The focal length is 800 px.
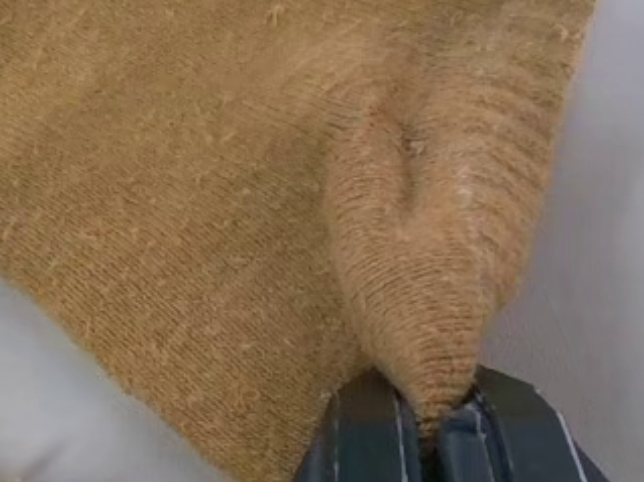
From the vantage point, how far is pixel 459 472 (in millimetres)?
67

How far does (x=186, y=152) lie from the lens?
0.111 meters

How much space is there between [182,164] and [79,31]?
3.1 cm

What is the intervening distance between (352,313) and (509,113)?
3.3cm

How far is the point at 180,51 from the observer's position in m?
0.119

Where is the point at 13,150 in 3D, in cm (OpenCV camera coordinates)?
(-4.4, -1.3, 11.6)

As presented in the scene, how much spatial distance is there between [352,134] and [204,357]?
34mm

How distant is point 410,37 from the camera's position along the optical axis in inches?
4.40

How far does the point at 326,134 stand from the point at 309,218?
0.012 m

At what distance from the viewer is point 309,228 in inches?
4.02

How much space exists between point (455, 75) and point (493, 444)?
55 mm

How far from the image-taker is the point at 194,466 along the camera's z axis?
0.098 m

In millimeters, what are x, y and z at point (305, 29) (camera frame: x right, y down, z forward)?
(-2, -30, 116)

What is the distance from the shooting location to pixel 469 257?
0.085 meters

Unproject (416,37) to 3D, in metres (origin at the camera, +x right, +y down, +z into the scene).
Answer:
(0.013, -0.028, 0.112)

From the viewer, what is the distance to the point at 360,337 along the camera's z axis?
8.8 cm

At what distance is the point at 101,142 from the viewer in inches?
4.49

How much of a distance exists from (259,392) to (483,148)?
0.040m
